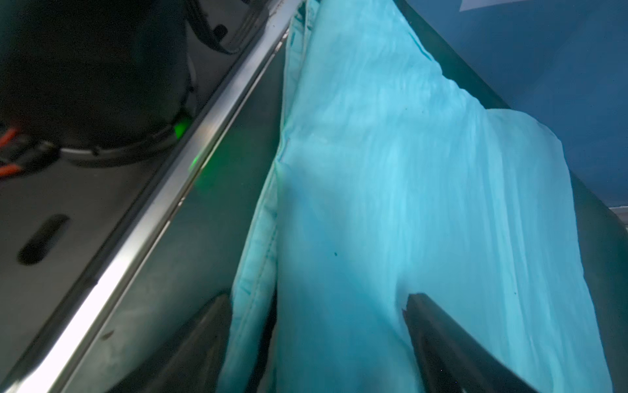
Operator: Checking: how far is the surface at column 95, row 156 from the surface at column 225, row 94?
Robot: Straight line: 6.3cm.
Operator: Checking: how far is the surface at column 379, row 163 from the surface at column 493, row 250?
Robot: Just about 10.6cm.
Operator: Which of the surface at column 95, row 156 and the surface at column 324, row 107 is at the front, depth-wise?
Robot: The surface at column 95, row 156 is nearer the lens.
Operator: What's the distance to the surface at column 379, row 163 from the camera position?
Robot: 12.6cm from the camera.
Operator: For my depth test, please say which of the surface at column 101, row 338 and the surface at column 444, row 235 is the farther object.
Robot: Probably the surface at column 444, row 235.
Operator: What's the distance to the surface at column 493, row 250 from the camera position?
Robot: Approximately 15.3cm.
